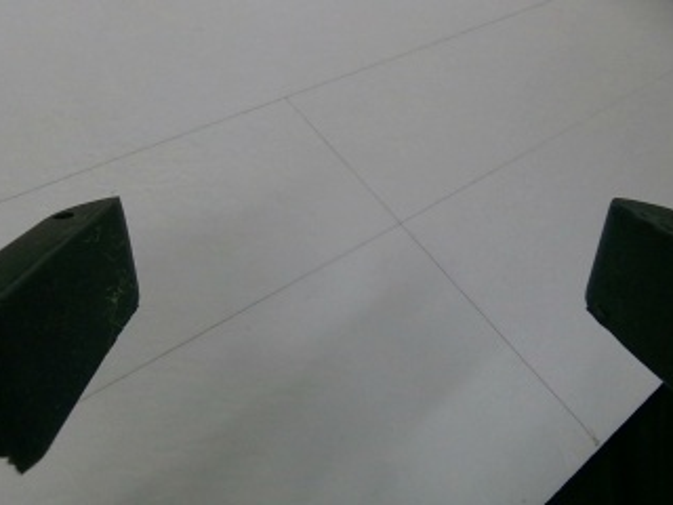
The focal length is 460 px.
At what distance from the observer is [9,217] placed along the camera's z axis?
0.583ft

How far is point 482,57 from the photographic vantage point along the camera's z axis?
26.9 cm

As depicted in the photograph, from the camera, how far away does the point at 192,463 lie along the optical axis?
0.14 m

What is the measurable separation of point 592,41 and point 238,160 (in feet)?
0.80

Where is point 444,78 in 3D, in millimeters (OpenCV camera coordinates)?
(61, -97, 255)

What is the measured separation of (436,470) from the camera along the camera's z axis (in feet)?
0.48

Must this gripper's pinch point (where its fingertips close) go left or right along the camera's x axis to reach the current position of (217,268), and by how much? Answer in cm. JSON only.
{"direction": "left", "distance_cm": 5.0}

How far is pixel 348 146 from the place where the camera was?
21.9 cm

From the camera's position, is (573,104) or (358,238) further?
(573,104)

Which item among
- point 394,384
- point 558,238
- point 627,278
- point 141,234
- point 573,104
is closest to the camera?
point 627,278

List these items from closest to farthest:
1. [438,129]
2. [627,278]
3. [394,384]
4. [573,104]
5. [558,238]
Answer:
[627,278] → [394,384] → [558,238] → [438,129] → [573,104]

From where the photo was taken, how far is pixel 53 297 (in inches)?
2.57

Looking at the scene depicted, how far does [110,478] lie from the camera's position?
5.29 inches

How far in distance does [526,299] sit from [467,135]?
0.09 metres

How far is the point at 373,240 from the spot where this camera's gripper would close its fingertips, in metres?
0.09

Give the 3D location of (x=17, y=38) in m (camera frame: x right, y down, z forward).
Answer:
(-0.166, -0.111, 0.234)

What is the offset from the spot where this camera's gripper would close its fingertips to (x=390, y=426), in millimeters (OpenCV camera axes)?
(14, 62, 44)

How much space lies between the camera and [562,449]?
0.507ft

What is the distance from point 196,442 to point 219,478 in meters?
0.01

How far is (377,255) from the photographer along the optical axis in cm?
18.8

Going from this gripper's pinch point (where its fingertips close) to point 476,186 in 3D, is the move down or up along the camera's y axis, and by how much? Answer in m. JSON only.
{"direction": "up", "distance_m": 0.026}

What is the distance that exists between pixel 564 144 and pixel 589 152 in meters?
0.01

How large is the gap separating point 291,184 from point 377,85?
85 mm

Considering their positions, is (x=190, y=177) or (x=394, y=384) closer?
(x=394, y=384)

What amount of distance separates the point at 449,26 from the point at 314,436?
0.26 metres

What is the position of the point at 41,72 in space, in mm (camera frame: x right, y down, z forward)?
(-146, -89, 223)
